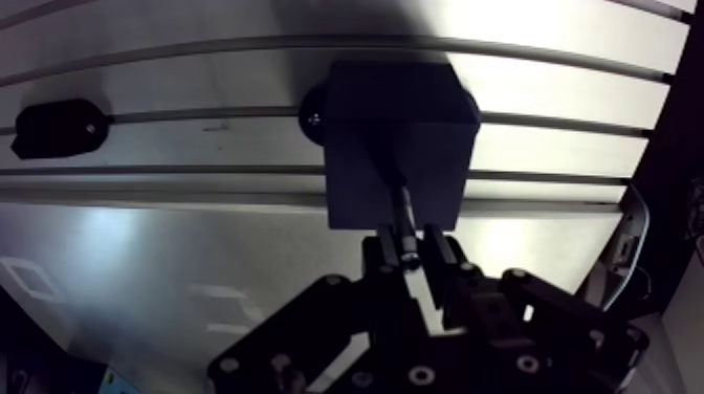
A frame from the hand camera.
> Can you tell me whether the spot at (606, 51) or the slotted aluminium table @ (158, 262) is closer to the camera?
spot at (606, 51)
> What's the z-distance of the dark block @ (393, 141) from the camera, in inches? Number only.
7.5
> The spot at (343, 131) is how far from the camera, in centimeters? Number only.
18.9
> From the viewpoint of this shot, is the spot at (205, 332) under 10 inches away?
No.
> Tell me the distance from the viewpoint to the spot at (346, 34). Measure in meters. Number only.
0.229
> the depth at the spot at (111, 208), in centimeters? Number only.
32.5
